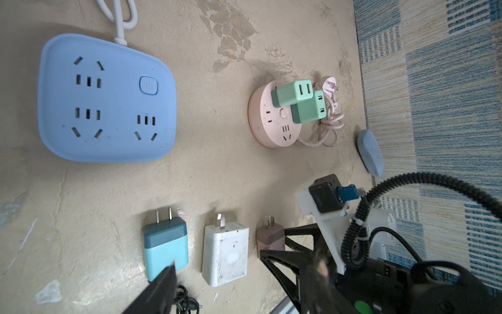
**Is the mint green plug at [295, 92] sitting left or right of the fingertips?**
right

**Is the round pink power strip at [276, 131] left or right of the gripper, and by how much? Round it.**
2 in to the right

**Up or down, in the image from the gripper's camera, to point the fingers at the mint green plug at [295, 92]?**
up

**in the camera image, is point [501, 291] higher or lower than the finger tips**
lower

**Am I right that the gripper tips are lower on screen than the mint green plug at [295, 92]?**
yes

